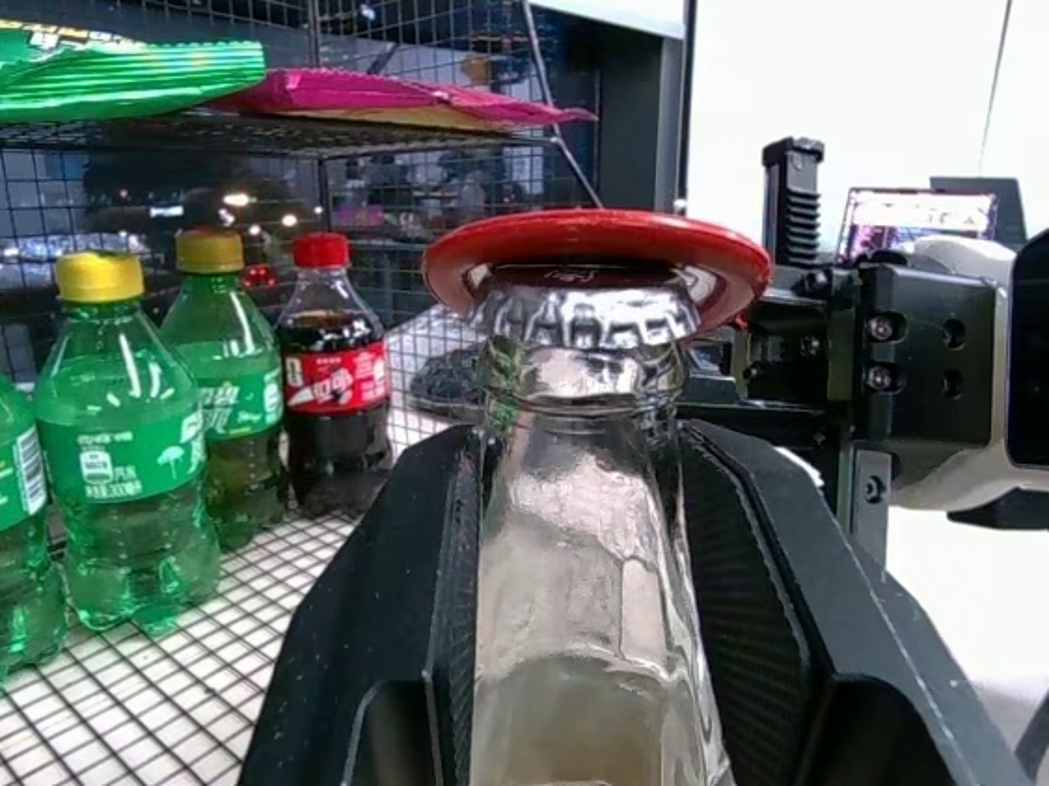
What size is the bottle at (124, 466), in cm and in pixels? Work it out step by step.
Real size ≈ 16.0 cm
Edges: (99, 256), (144, 628)
Size in pixels = sqrt((144 - 99)^2 + (628 - 256)^2) = 375 px
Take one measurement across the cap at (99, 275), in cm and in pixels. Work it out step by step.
Real size ≈ 1.9 cm
Edges: (99, 254), (99, 302)
Size in pixels = 302 - 254 = 48 px
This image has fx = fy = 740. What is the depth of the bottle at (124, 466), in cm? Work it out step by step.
Distance from the camera = focal length * real size / size in pixels = 740 * 16.0 / 375 = 31.6 cm
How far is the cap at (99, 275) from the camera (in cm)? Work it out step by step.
Distance from the camera = focal length * real size / size in pixels = 740 * 1.9 / 48 = 29.3 cm
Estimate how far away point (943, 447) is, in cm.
15.9
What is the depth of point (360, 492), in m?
0.422
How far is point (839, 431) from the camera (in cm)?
16.3
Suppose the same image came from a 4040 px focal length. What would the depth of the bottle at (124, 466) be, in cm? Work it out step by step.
Distance from the camera = focal length * real size / size in pixels = 4040 * 16.0 / 375 = 172.4 cm
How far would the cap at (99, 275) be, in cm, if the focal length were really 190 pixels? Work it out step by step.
Distance from the camera = focal length * real size / size in pixels = 190 * 1.9 / 48 = 7.5 cm
